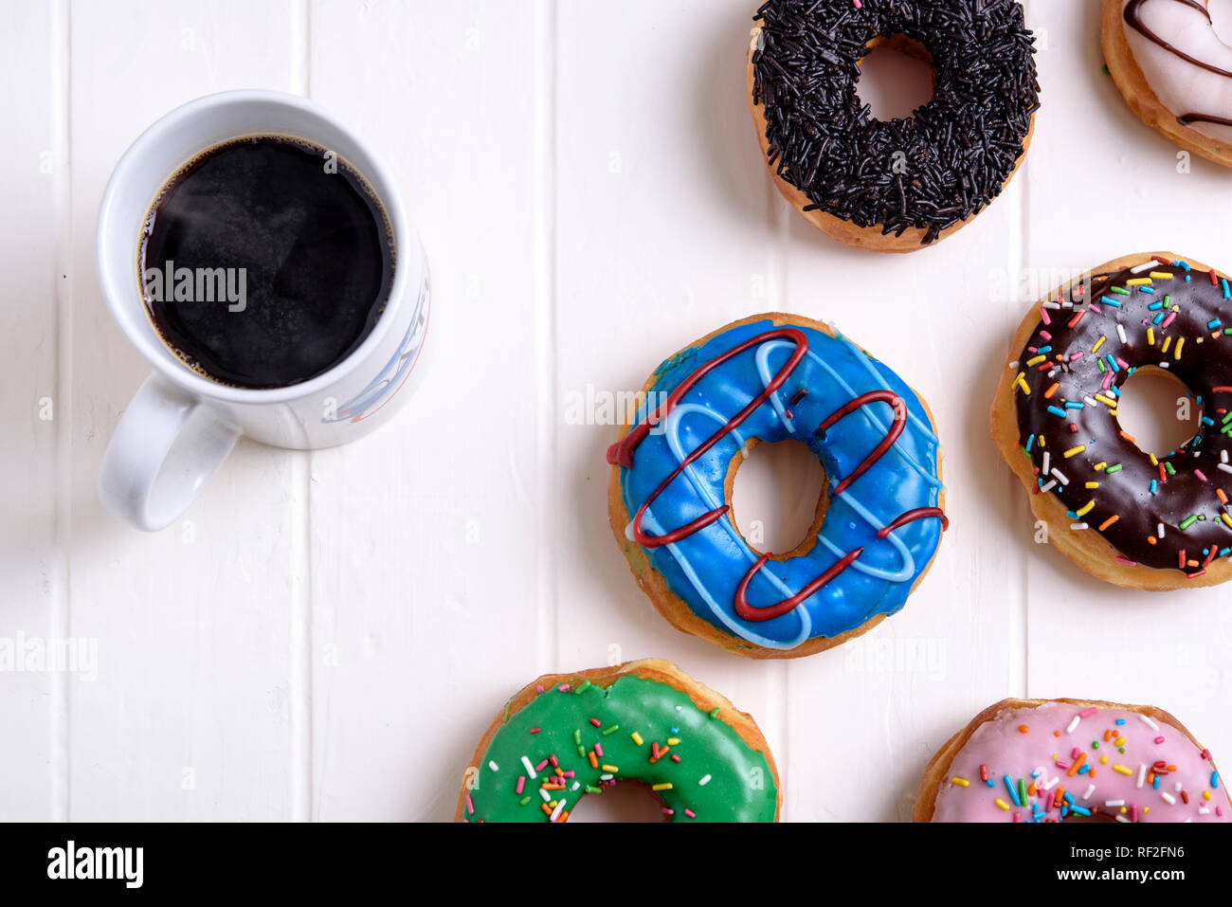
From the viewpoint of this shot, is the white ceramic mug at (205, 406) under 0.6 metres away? Yes.
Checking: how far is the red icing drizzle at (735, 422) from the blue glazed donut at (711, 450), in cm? About 1.1 centimetres.
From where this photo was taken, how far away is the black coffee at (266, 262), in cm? About 36.8 centimetres.
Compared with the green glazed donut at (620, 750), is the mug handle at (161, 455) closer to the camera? Yes.
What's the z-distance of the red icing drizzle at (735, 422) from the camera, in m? About 0.411 metres.
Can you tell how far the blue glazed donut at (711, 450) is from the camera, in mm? About 412 millimetres.
